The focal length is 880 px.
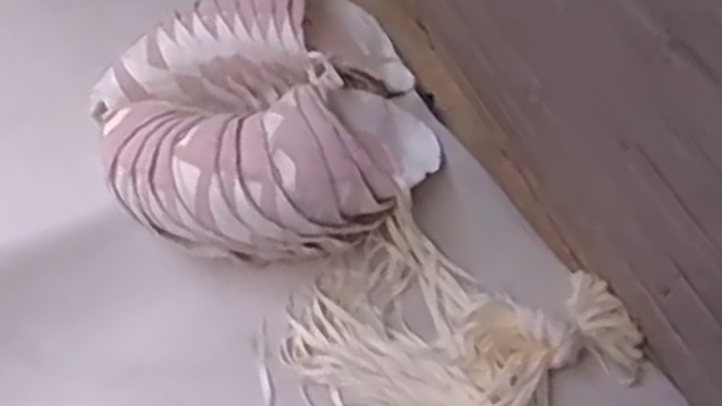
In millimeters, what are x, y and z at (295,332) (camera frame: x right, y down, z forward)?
(-73, 144, 973)

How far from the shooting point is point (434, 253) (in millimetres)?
1000

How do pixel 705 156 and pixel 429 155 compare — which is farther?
pixel 429 155

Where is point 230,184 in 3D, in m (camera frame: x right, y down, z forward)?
(-0.132, -0.019, 0.888)

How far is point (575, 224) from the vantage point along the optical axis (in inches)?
40.37

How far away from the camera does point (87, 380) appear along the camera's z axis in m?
0.95

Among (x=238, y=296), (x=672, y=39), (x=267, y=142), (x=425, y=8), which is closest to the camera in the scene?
(x=672, y=39)

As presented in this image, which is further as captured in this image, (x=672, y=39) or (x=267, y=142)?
(x=267, y=142)

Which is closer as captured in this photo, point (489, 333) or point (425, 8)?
point (489, 333)

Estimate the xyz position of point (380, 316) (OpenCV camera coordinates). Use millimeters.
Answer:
(21, 128, 991)

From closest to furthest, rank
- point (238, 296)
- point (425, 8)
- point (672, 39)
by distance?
point (672, 39), point (238, 296), point (425, 8)

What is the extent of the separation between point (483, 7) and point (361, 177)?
257mm

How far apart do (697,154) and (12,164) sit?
2.649ft

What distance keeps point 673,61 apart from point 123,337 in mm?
630

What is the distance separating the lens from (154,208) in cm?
93.6

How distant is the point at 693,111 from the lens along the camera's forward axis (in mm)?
747

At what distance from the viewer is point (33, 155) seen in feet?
3.69

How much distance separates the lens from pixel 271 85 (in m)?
1.06

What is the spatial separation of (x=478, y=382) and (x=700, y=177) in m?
0.31

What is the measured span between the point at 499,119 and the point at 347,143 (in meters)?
0.26

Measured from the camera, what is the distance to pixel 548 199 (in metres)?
1.06

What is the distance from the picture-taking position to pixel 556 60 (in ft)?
3.01

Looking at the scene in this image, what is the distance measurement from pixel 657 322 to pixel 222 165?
18.73 inches
